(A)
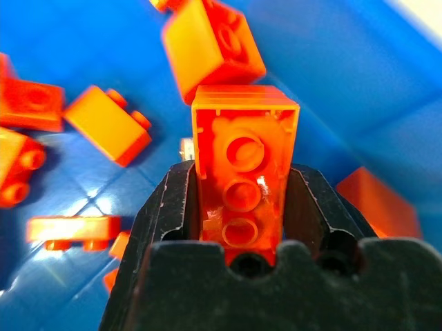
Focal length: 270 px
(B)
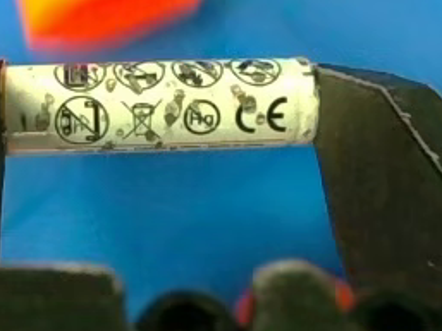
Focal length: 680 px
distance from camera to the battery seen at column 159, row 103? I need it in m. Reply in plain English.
It's 0.102 meters away.
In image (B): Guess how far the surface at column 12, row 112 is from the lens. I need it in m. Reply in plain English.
About 0.100 meters from the camera.
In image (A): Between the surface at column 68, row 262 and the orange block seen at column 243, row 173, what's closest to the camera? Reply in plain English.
The closer one is the orange block seen at column 243, row 173.
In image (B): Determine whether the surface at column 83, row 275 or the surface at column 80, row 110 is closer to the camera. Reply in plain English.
The surface at column 83, row 275.
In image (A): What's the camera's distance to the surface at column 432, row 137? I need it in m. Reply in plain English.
0.093 meters.
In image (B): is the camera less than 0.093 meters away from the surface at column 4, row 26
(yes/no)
no
